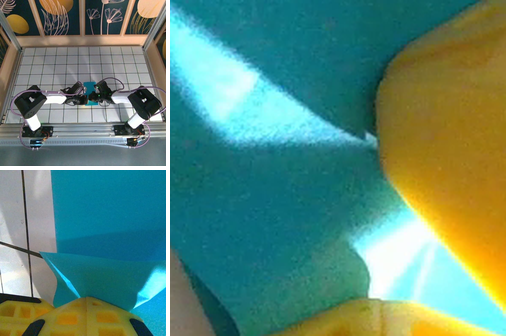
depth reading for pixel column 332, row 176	8.5 cm
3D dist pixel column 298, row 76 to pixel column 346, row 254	2.5 cm
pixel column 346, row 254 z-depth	9.0 cm
